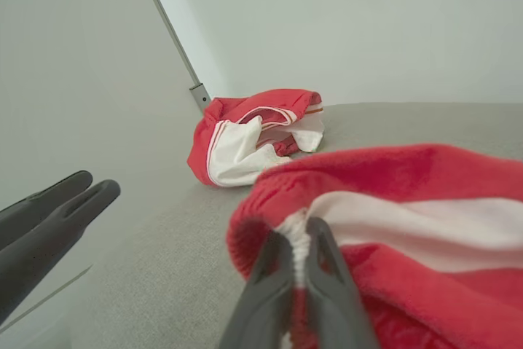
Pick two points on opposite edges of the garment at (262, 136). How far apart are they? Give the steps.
Real span ≈ 17.3 cm
Edge pixels: (192, 147), (323, 127)
Span in the image = sqrt((323 - 192)^2 + (147 - 127)^2) = 133 px
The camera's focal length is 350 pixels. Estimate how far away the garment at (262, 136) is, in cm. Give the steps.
Distance = focal length * real span / span in the image = 350 * 17.3 / 133 = 45.5 cm
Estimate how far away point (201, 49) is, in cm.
106.6
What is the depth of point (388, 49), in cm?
65.1
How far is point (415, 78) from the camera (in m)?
0.646
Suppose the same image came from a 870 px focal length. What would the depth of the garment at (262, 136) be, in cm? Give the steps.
Distance = focal length * real span / span in the image = 870 * 17.3 / 133 = 113.2 cm
